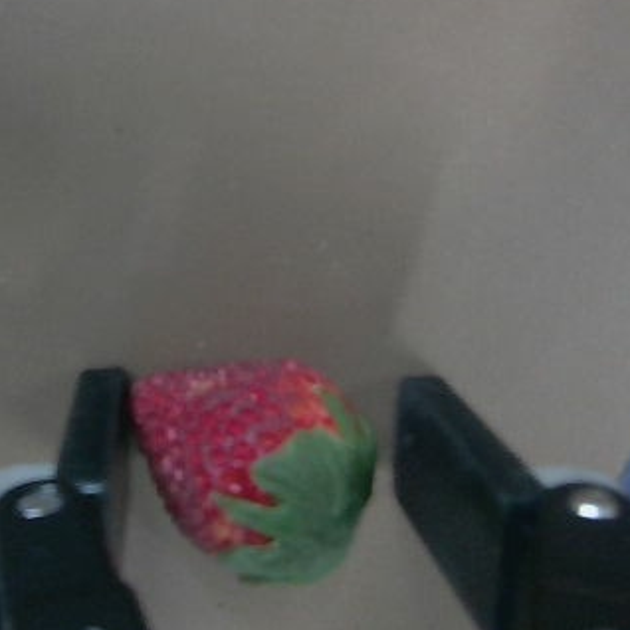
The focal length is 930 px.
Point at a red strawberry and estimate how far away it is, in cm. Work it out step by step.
Location: (258, 450)
Endpoints: (152, 478), (374, 467)
Size in pixels = √((374 - 152)² + (478 - 467)²) = 222 px
Real size ≈ 3.1 cm
Distance from the camera = focal length · real size / size in pixels = 930 · 3.1 / 222 = 13.0 cm
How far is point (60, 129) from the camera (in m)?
0.133
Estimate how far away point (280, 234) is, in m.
0.138
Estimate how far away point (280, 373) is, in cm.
13.5
